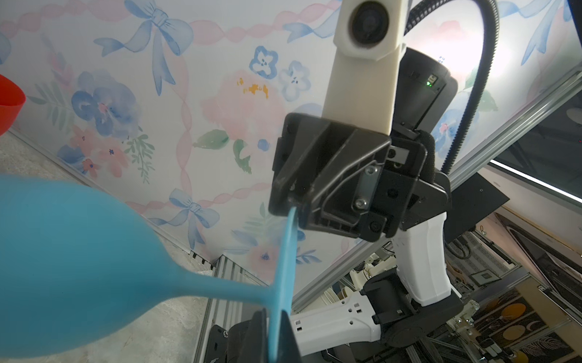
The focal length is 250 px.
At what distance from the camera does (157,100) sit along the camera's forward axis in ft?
1.76

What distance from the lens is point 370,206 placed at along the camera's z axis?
0.18 m

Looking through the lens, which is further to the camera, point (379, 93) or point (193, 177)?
point (193, 177)

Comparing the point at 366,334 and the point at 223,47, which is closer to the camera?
the point at 366,334

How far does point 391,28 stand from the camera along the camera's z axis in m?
0.14

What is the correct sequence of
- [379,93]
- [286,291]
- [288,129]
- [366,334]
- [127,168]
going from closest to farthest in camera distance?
[286,291]
[379,93]
[288,129]
[366,334]
[127,168]

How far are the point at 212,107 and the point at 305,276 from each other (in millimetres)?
545

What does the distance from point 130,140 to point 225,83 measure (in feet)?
0.89

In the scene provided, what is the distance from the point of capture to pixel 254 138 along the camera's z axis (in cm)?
58.7

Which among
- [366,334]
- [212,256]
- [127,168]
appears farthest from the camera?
[212,256]

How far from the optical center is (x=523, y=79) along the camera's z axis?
1.966ft

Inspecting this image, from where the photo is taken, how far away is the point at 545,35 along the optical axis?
0.56 meters

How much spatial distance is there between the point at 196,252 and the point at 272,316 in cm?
70.8

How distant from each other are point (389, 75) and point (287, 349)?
14.6 centimetres

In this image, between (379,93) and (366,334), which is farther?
(366,334)

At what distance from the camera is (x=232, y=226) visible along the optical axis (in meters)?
0.68

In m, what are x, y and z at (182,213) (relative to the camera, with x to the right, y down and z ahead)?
(-0.304, 0.083, 0.654)

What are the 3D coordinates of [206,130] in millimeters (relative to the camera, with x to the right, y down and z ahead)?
(-205, -113, 570)

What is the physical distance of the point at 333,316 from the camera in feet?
1.29

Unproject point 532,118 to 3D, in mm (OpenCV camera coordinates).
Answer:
(548, -136, 621)

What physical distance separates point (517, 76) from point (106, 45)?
89.1 centimetres

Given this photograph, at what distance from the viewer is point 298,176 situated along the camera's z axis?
12.7 centimetres

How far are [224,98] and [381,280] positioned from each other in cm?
45.6
